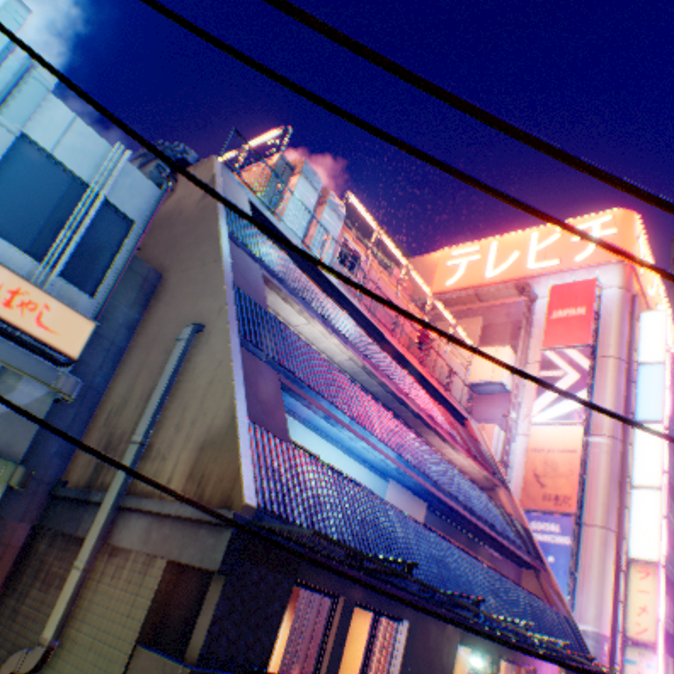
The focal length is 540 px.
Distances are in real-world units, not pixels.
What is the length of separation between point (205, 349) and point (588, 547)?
21561 mm

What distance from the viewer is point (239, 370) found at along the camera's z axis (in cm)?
929

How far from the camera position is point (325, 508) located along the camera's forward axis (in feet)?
29.8

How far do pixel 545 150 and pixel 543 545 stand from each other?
84.5ft

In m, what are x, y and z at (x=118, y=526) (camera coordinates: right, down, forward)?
(-3.48, 3.06, 8.60)

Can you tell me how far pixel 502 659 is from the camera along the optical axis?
16.2m

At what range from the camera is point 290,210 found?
17.7 metres

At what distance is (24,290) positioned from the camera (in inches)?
313

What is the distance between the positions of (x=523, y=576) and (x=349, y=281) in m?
22.1

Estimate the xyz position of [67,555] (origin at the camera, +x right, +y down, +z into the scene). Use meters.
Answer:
(-4.56, 3.74, 9.11)

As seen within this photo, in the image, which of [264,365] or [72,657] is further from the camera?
[264,365]

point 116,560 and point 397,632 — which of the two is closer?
point 116,560

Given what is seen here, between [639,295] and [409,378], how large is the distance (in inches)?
807

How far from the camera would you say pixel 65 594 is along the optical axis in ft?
26.5

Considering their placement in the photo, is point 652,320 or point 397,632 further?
point 652,320

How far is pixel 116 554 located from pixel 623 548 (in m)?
25.1

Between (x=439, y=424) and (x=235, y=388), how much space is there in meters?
12.4

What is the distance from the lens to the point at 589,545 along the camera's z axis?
23743 mm

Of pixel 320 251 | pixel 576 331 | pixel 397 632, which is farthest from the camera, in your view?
pixel 576 331

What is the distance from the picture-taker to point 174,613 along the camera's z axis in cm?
764

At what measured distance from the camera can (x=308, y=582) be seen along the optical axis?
979 centimetres

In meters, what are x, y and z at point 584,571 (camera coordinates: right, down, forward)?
(11.07, 10.48, 23.27)

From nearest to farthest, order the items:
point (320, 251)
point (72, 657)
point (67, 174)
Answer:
point (72, 657)
point (67, 174)
point (320, 251)
